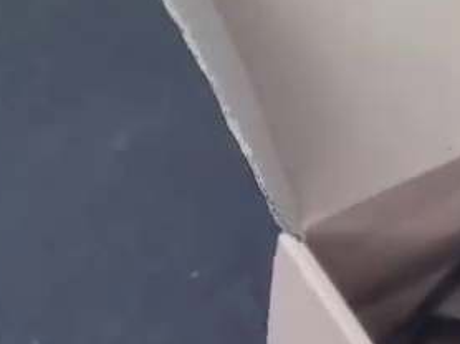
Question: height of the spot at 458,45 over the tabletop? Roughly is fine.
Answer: 113mm

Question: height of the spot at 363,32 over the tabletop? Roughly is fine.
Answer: 123mm

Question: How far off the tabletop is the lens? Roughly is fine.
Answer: 332mm

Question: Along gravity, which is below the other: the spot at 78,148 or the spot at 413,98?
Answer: the spot at 78,148

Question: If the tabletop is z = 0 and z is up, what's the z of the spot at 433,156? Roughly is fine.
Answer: 90mm

